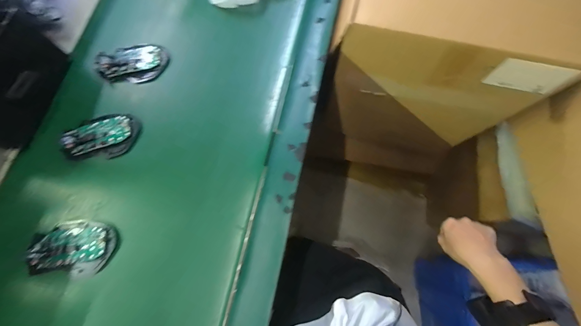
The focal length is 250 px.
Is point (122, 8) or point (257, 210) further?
point (122, 8)

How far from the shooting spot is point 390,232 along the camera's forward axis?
99.5cm

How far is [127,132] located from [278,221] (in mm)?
288

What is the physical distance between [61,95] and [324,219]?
0.950 meters

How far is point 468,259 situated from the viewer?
1.198ft

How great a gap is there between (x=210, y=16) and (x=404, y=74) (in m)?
0.406

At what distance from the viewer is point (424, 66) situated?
1.347ft

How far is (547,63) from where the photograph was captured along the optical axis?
374 millimetres

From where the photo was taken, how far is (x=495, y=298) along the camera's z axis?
315 mm

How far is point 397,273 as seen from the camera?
988 millimetres

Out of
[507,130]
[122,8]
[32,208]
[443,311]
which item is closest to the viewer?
[32,208]

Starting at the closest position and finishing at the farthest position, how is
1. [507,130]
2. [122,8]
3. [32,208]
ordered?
[32,208] → [122,8] → [507,130]

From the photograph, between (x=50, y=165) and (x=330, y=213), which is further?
(x=330, y=213)

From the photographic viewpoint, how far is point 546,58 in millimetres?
373

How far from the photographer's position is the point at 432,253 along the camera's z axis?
1002 millimetres

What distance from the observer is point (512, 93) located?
17.00 inches

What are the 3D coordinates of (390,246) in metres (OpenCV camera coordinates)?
(0.403, 0.338, 0.993)

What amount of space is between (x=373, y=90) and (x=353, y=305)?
1.328 feet

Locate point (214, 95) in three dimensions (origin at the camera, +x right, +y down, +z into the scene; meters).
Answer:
(-0.183, -0.163, 0.592)

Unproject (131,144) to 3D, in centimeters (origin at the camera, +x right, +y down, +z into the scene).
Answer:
(-26.2, -3.1, 40.5)

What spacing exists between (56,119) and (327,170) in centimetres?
91.7

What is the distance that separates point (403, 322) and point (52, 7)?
83.0 centimetres
